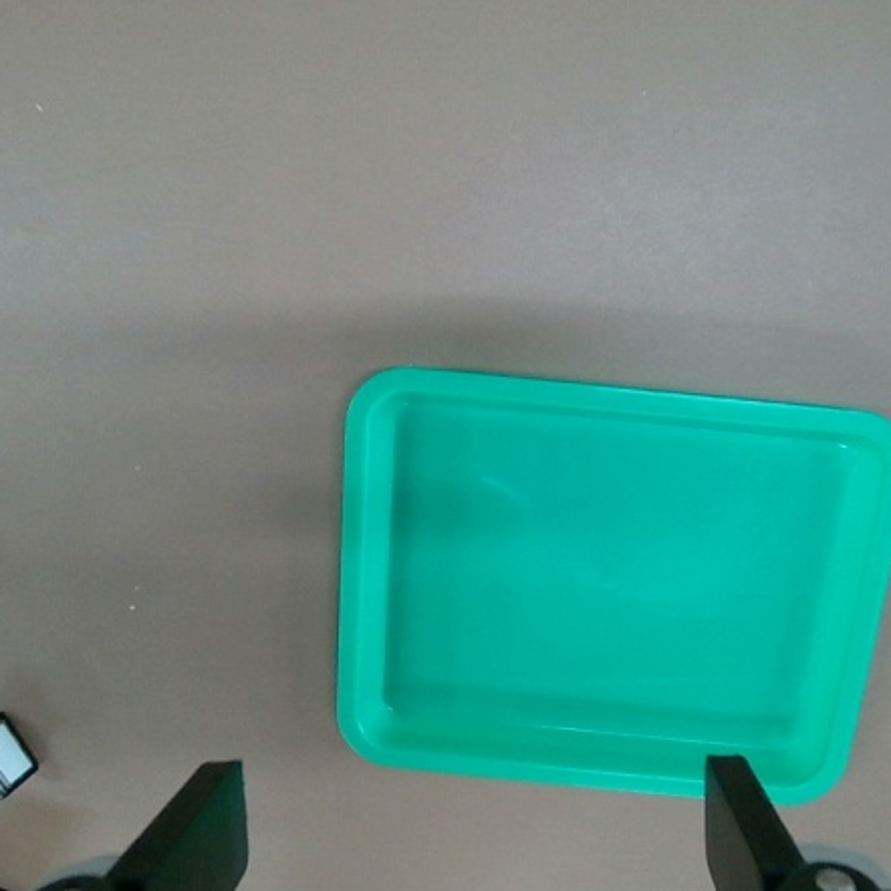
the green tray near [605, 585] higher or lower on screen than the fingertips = higher
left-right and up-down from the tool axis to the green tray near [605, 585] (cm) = right: 6.5, down: 4.3
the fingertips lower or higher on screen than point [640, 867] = higher
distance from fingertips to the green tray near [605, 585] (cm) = 34.7
